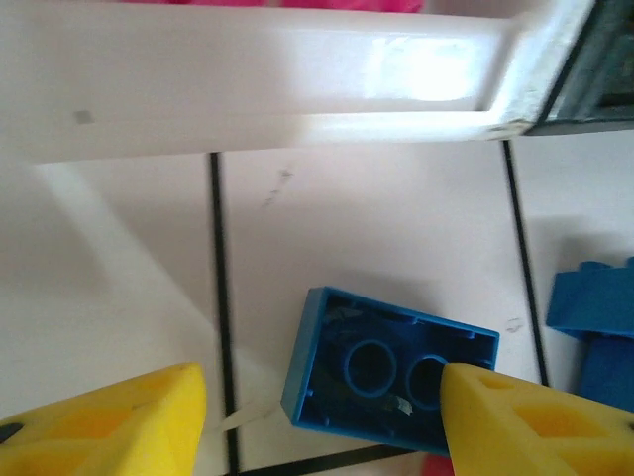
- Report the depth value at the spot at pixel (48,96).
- Approximately 7.2 centimetres.
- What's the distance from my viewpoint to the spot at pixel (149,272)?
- Approximately 10.5 centimetres.
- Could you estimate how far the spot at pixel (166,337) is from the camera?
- Approximately 10.3 centimetres.
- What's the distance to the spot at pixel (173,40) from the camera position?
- Approximately 7.4 centimetres.
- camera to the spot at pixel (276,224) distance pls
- Approximately 11.4 centimetres.
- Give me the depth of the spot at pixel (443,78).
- Approximately 8.8 centimetres.
